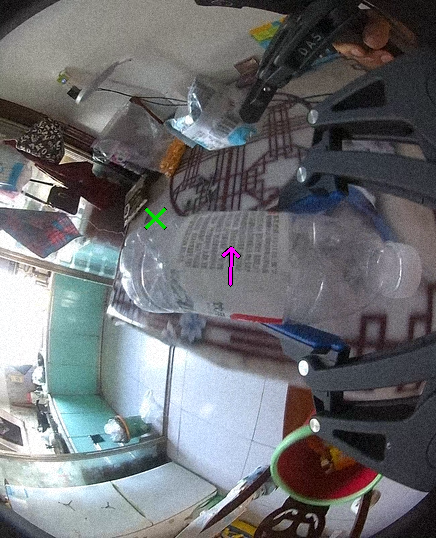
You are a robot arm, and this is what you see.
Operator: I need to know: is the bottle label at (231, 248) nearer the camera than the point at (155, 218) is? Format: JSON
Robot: {"answer": true}
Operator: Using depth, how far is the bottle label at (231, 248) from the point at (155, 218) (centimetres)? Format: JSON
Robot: {"answer_cm": 51.0}
